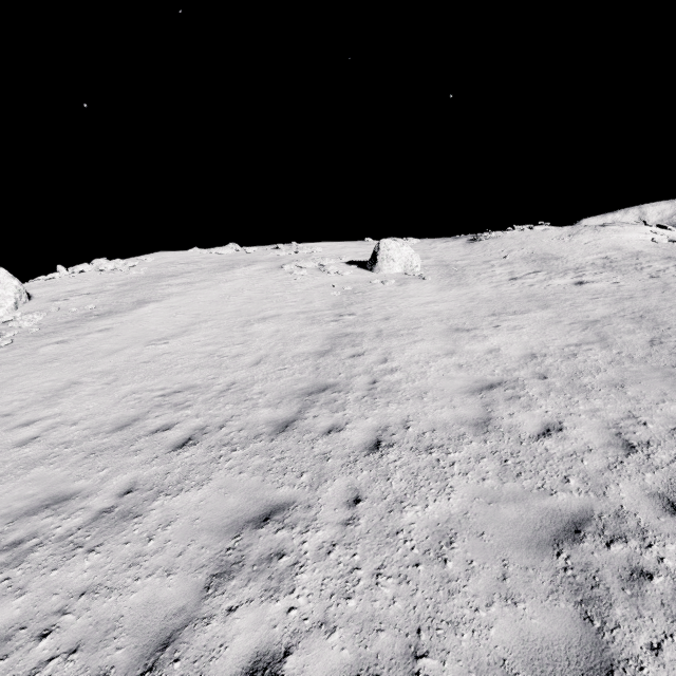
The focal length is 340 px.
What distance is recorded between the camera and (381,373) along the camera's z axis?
31.2 feet

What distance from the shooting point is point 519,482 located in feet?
16.8

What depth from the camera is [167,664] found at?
11.2ft

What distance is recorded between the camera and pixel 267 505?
530 centimetres

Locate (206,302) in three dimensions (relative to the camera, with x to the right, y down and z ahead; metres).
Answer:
(-7.06, -1.90, 18.14)

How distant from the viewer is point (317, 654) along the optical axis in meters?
3.34

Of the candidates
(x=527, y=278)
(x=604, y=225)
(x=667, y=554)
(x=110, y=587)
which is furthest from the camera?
(x=604, y=225)

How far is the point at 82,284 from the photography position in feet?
77.1

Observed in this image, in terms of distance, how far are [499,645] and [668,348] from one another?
9.50 m

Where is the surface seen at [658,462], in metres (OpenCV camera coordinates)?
(4.83, 1.87, 5.09)

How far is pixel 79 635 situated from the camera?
12.4 feet

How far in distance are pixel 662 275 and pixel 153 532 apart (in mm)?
22486

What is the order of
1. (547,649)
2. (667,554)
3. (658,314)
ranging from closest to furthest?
(547,649)
(667,554)
(658,314)

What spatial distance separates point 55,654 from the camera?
364 cm

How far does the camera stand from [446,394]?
800 centimetres

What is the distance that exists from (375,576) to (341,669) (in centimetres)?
97

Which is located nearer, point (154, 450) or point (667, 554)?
point (667, 554)

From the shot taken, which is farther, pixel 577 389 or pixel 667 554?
pixel 577 389

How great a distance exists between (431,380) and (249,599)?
626 cm

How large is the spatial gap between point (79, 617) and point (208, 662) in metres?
1.84

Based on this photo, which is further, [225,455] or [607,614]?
[225,455]

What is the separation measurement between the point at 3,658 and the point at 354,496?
431cm

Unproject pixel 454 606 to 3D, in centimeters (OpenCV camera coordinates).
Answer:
(123, 284, 357)
